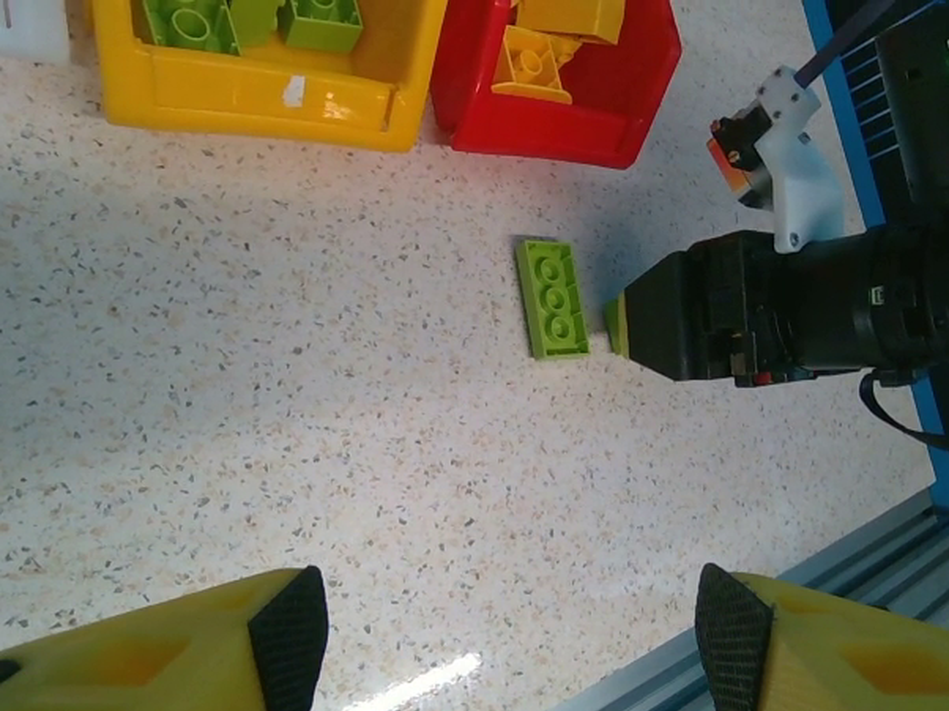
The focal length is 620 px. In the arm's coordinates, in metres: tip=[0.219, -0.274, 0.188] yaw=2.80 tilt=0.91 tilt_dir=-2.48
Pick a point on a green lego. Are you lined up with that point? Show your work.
Green lego: pixel (558, 335)
Going straight down, the gripper lands at: (250, 560)
Error right in the picture ~ 0.144 m
Error up in the picture ~ 0.116 m
Picture right, in the arm's axes = (cos(yaw), sin(yaw)) = (cos(2.80), sin(2.80)) = (-0.942, 0.335)
Picture up, in the arm's axes = (-sin(yaw), cos(yaw)) = (-0.335, -0.942)
Move = error right * picture right + error up * picture up = 0.144 * (-0.942, 0.335) + 0.116 * (-0.335, -0.942) = (-0.175, -0.061) m
Target = tip + move = (0.219, -0.274) + (-0.175, -0.061) = (0.044, -0.335) m
Length of the move = sqrt((-0.175)**2 + (-0.061)**2) = 0.185 m
Lined up (within 0.02 m)? 0.185 >= 0.02, so no
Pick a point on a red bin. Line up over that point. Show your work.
Red bin: pixel (618, 82)
Going straight down, the gripper lands at: (250, 560)
Error right in the picture ~ 0.159 m
Error up in the picture ~ 0.258 m
Picture right, in the arm's axes = (cos(yaw), sin(yaw)) = (cos(2.80), sin(2.80)) = (-0.942, 0.335)
Picture up, in the arm's axes = (-sin(yaw), cos(yaw)) = (-0.335, -0.942)
Move = error right * picture right + error up * picture up = 0.159 * (-0.942, 0.335) + 0.258 * (-0.335, -0.942) = (-0.236, -0.190) m
Target = tip + move = (0.219, -0.274) + (-0.236, -0.190) = (-0.017, -0.464) m
Length of the move = sqrt((-0.236)**2 + (-0.190)**2) = 0.303 m
Lined up already (within 0.02 m)? 0.303 >= 0.02, so no
